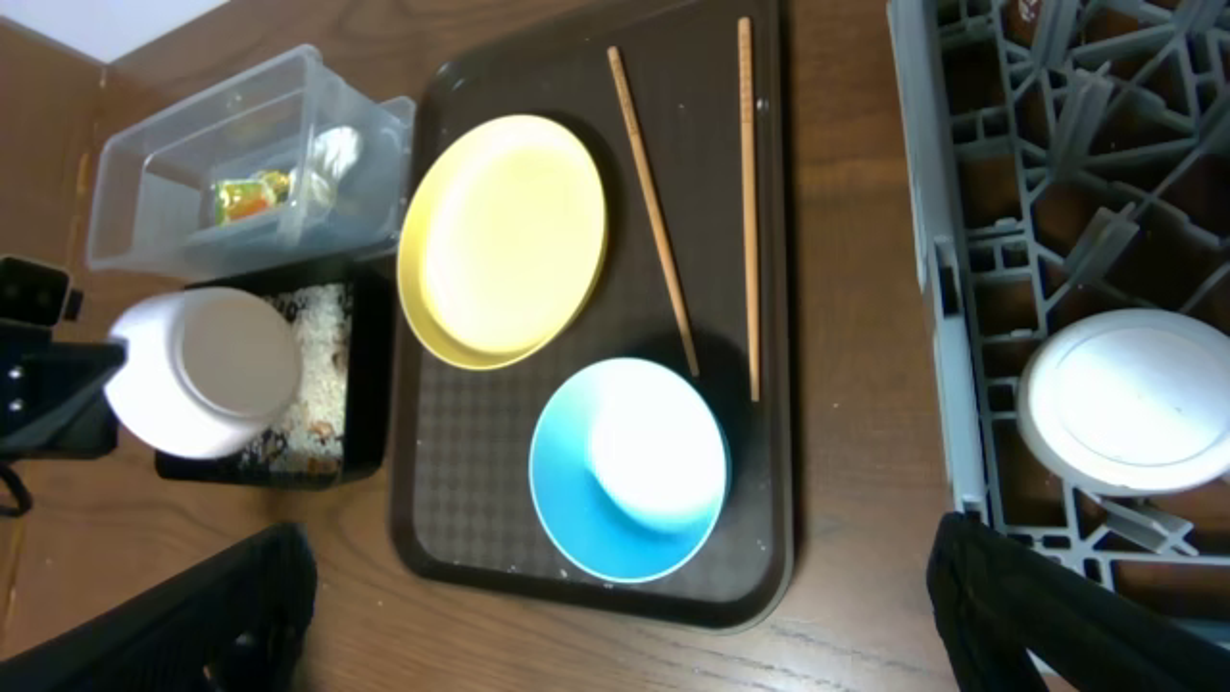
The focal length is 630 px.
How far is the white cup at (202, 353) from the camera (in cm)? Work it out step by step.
True size ~ 10.9 cm
Edge pixels: (202, 289), (202, 458)
Apparent size = 458 - 289 = 169 px
Distance = focal length * true size / apparent size = 630 * 10.9 / 169 = 40.6 cm
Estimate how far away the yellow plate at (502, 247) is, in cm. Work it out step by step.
True size ~ 18.0 cm
Edge pixels: (501, 118), (501, 366)
Apparent size = 366 - 118 = 248 px
Distance = focal length * true size / apparent size = 630 * 18.0 / 248 = 45.7 cm
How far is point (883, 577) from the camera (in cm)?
31.1
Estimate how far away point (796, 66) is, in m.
0.369
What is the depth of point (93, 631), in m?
0.065
